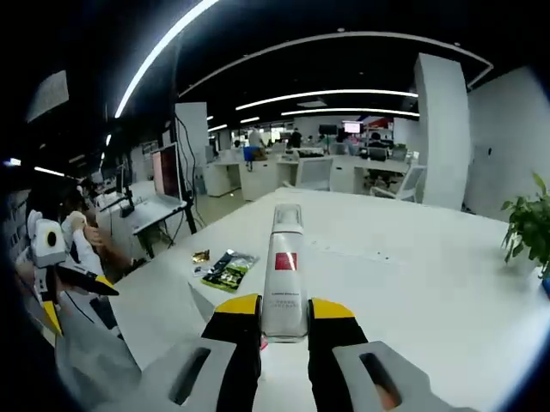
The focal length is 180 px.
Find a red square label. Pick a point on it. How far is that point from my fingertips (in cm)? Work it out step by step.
Where the fingertips would meet: at (301, 288), depth: about 12.8 cm
Red square label: at (284, 262), depth: about 12.4 cm
Forward = object depth - fingertip depth = 12.4 - 12.8 = -0.4 cm
Right of the fingertips: about -1.3 cm
Down from the fingertips: about -2.2 cm
Distance = sqrt(forward^2 + right^2 + down^2) = sqrt((-0.4)^2 + (-1.3)^2 + (-2.2)^2) = 2.6 cm
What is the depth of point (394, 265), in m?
0.436
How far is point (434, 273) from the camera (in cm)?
36.9
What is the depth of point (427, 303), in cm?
29.0
